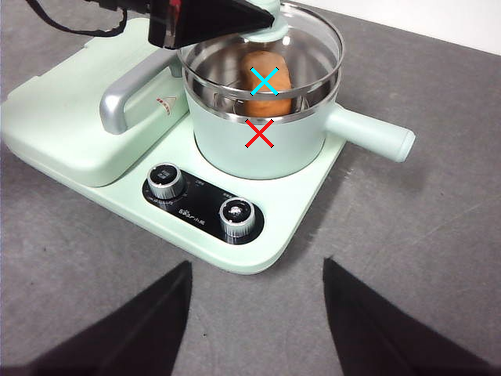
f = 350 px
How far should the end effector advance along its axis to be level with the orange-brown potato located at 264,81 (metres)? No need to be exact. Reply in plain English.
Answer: Moving straight along its axis, the tool tip reaches the level of the orange-brown potato located at 264,81 after 0.25 meters.
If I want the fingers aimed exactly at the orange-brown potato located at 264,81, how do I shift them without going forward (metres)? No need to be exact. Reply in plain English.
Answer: Lining up the fingers on the orange-brown potato located at 264,81 means moving them 0.01 meters right and 0.04 meters up.
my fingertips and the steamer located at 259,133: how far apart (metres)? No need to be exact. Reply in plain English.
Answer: The separation between the fingertips and the steamer located at 259,133 measures 0.21 meters.
